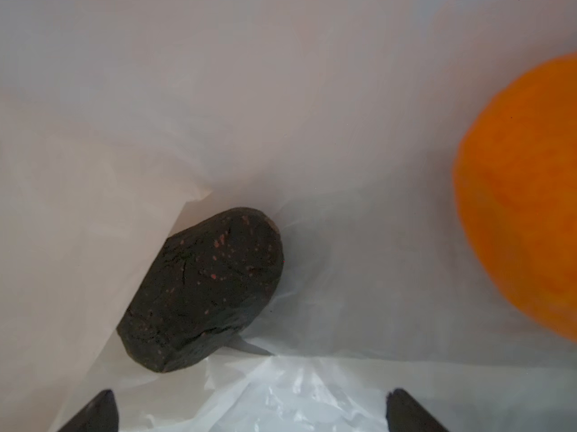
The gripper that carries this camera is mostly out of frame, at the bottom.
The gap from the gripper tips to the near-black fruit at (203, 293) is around 1.7 inches.
